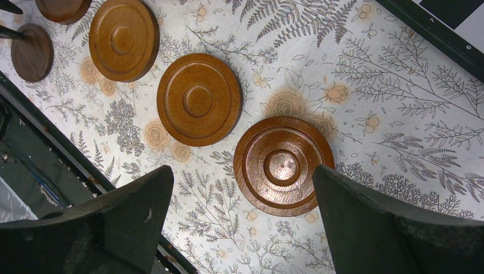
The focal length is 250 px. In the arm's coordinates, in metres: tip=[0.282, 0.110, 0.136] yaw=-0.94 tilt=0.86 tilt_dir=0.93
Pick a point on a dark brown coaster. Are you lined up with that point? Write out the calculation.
Dark brown coaster: at (283, 148)
Where the gripper would land if it went straight down: (282, 149)
Offset right in the image ≈ 0.001 m
Offset up in the image ≈ 0.002 m
Image right, in the arm's axes = (cos(yaw), sin(yaw)) = (cos(-0.94), sin(-0.94)) = (0.590, -0.808)
Image up, in the arm's axes = (-sin(yaw), cos(yaw)) = (0.808, 0.590)
Move = offset right × image right + offset up × image up = 0.001 × (0.590, -0.808) + 0.002 × (0.808, 0.590) = (0.002, 0.000) m
Target = tip + move = (0.282, 0.110) + (0.002, 0.000) = (0.284, 0.110) m
Length of the move = √(0.002² + 0.000²) = 0.002 m
Lined up (within 0.02 m)? 0.002 < 0.02, so yes
